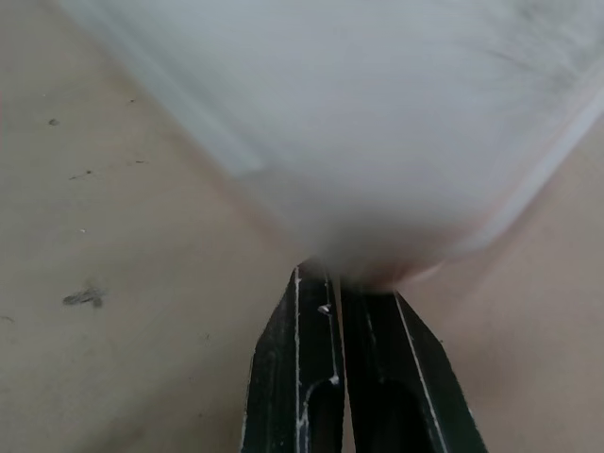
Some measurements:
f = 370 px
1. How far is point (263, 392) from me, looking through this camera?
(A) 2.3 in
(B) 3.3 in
(A)
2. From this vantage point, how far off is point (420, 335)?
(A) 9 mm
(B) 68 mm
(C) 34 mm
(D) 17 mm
(B)
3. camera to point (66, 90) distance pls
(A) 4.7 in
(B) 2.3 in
(A)
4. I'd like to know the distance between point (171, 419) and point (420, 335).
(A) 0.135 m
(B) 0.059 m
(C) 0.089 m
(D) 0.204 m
(B)
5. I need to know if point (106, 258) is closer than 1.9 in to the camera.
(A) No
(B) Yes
(A)
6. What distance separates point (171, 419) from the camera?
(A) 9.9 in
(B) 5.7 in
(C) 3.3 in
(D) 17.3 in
(C)
